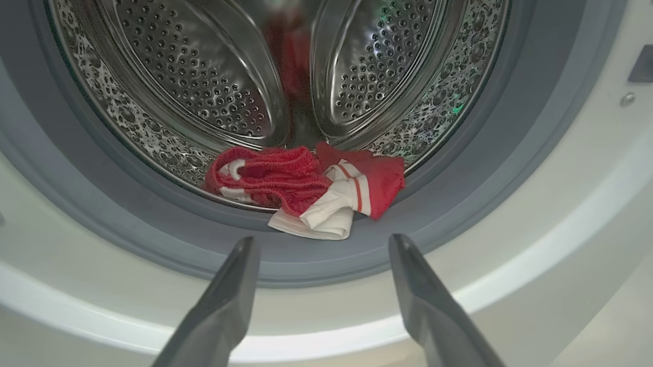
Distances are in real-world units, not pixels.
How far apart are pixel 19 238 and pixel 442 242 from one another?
0.885 ft

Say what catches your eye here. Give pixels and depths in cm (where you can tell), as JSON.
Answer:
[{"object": "drum", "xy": [190, 64]}, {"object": "grey ring", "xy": [89, 180]}, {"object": "clothes", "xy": [308, 189], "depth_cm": 28.0}]

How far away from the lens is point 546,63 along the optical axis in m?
0.193

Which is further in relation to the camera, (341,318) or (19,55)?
(341,318)

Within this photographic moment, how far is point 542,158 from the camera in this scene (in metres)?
0.203

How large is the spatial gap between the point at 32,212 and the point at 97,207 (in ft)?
0.117

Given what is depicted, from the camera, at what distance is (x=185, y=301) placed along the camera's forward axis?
24.8 cm

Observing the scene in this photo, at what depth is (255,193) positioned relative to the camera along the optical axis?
28.1 cm

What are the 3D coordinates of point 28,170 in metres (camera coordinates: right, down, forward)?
(-0.155, -0.007, 0.164)

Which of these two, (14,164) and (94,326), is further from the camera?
(94,326)

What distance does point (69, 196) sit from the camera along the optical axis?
178 millimetres

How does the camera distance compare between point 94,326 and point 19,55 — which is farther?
point 94,326

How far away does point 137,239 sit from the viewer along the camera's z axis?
20.4 centimetres

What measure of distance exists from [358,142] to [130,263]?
379 millimetres

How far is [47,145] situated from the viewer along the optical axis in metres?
0.161

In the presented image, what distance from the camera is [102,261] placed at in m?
0.208

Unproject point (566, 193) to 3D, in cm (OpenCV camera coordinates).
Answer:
(15.4, 0.6, 21.4)

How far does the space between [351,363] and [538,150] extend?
0.250m
